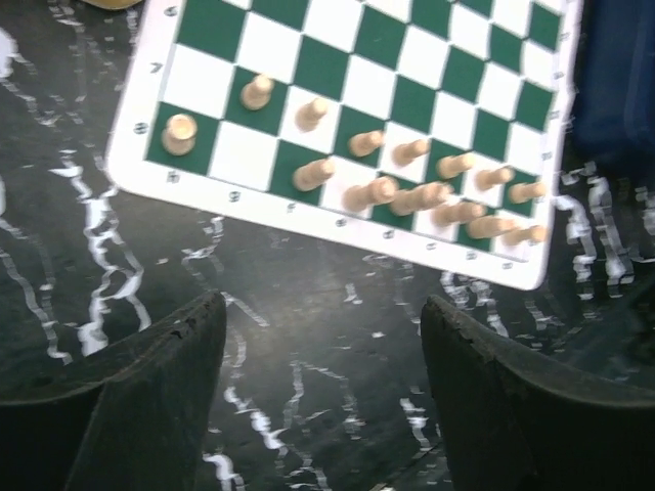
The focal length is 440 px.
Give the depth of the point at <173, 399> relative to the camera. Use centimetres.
9.9 centimetres
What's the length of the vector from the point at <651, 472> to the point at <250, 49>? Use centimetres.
28.9 centimetres
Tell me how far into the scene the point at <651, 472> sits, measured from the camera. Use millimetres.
47 millimetres
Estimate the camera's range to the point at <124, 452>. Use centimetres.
7.5 centimetres
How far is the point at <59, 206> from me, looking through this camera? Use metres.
0.240 metres
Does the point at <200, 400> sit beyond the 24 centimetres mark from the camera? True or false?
false
